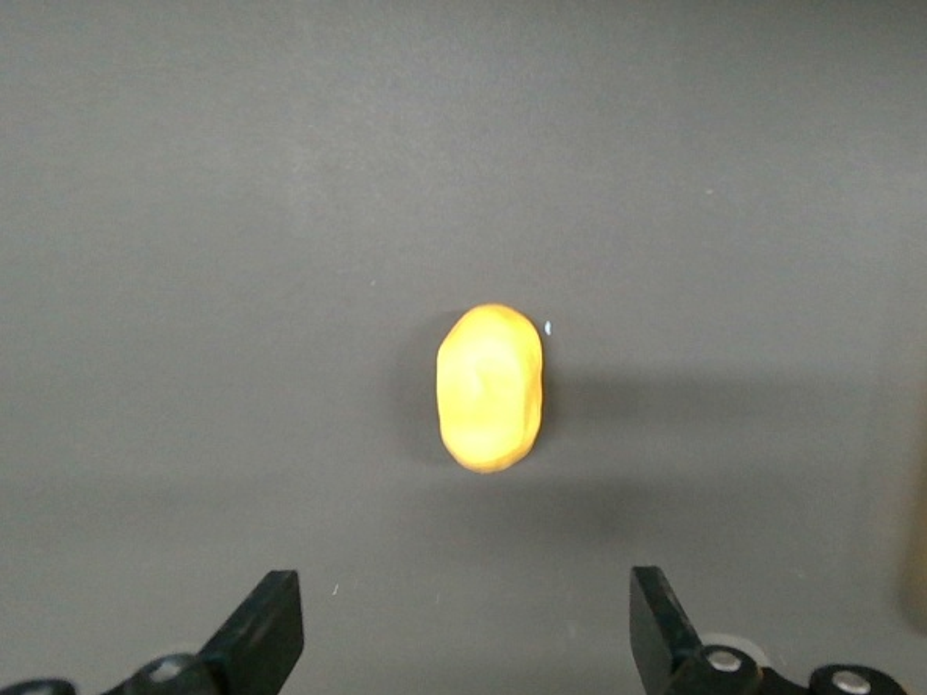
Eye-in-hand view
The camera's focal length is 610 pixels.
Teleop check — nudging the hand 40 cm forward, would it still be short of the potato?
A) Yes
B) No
B
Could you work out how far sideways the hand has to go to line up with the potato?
right: 0.2 cm
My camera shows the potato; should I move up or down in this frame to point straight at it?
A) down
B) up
B
